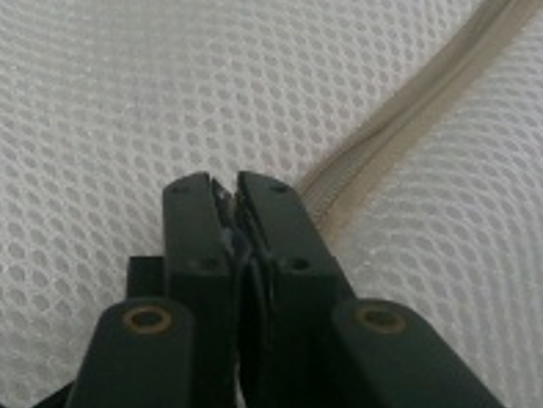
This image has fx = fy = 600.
Operator: Is point x=106, y=42 nearer the camera than the zipper seen at x=447, y=53 is? Return JSON.
Robot: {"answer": true}
Operator: Report the point-to-point distance between point x=92, y=23 and the zipper seen at x=447, y=53. Answer in cm. Return JSON.
Robot: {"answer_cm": 8.8}
Operator: What depth does the camera see point x=23, y=357 at in cm? Return JSON.
Robot: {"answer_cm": 8.8}
Operator: How far does point x=59, y=117 lie from the point of view of this shot in cm? Return JSON.
Robot: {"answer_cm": 11.2}
Operator: What's the z-distance of point x=205, y=205 from the camera in cm? Return JSON.
Robot: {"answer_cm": 9.4}
